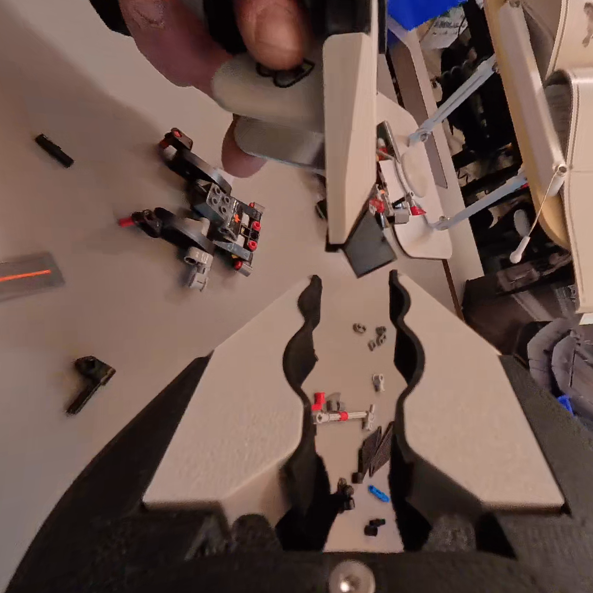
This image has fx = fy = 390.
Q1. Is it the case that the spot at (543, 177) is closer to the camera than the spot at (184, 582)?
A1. no

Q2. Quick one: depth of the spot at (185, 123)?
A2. 279 mm

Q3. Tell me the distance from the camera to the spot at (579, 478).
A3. 58 mm

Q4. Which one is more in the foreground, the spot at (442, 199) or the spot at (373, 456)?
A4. the spot at (373, 456)

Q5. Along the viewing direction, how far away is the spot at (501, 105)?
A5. 1816 mm

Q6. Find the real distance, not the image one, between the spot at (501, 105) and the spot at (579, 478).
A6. 2226 mm

